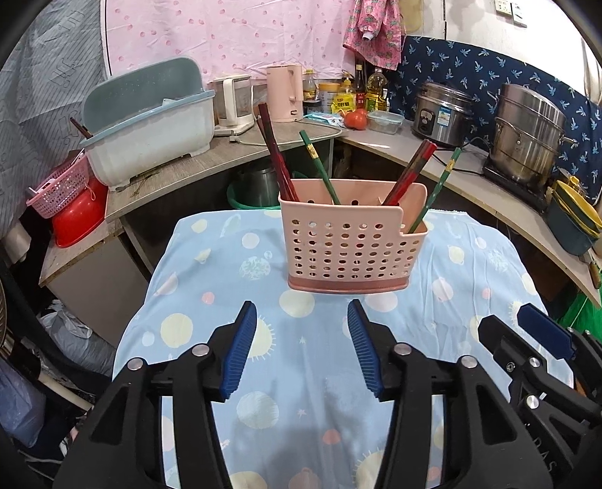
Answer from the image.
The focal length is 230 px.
- How far does the blue spotted cloth at (232, 301) lie from the point of view of this shot? Use cm. A rough figure will do. Return JSON.
- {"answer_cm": 32}
- In terms of distance to the camera, which is greater: the rice cooker at (443, 109) or the point at (297, 221)? Return JSON.
- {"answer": "rice cooker at (443, 109)"}
- Depth ordering question: the tomato at (355, 119) in front of the blue dish rack at (149, 122) relative to the camera? Return JSON.
- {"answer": false}
